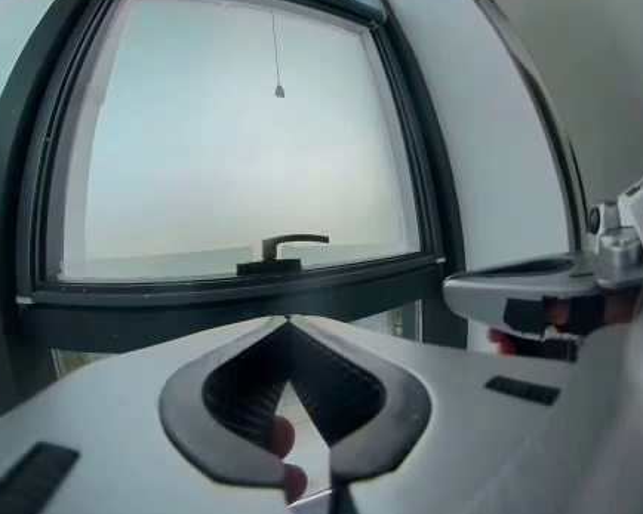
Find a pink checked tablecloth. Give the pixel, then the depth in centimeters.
I don't see the pink checked tablecloth anywhere in the frame.
what is distance of the weight to the camera
Roughly is fine.
42 centimeters
I need to know: is the point at <421, 259> over 80 centimeters from the camera?
No
